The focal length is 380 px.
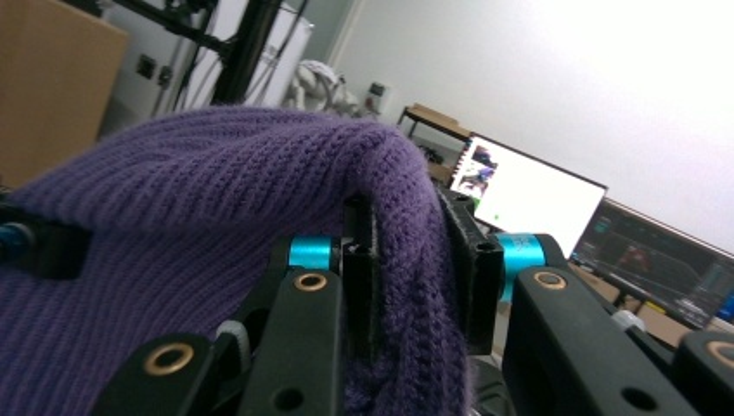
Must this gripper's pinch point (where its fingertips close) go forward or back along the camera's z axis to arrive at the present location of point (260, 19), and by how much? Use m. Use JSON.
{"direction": "forward", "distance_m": 1.138}

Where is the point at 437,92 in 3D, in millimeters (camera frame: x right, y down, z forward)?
(632, -1033, 3400)

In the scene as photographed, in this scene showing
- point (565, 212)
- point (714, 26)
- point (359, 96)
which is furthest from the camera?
point (359, 96)

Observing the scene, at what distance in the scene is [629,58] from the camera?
275.9 cm

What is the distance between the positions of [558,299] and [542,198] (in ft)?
5.75

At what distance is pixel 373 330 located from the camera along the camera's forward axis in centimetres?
7.9

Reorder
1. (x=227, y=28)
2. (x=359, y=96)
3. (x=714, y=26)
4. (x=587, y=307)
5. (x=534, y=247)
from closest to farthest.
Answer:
(x=587, y=307)
(x=534, y=247)
(x=227, y=28)
(x=714, y=26)
(x=359, y=96)

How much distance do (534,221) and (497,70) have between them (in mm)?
1963

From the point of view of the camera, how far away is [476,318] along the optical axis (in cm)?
7.9

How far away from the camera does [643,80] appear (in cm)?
271.6

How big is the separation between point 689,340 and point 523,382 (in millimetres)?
26

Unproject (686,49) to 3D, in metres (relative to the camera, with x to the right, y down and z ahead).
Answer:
(2.233, -1.103, 2.615)

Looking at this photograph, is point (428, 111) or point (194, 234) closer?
point (194, 234)

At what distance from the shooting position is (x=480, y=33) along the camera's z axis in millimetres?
3232

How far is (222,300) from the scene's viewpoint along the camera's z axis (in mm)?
98

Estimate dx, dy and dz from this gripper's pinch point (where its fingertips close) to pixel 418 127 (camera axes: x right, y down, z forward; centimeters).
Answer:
(46.3, -74.6, 338.4)

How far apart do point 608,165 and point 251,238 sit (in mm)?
3277

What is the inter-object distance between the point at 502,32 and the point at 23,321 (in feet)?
11.86

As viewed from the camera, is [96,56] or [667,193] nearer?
[96,56]

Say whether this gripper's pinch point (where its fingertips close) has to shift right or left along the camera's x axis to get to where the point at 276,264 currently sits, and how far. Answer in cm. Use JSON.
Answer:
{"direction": "left", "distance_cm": 2.8}

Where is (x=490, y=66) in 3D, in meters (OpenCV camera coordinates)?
(1.051, -1.194, 3.192)

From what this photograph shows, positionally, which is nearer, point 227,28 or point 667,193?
point 227,28

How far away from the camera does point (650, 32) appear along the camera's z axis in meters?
2.71

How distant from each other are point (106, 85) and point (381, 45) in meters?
2.59

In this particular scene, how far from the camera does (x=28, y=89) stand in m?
1.46

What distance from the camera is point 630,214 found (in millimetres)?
1615

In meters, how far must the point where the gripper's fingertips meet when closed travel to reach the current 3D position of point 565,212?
1.74
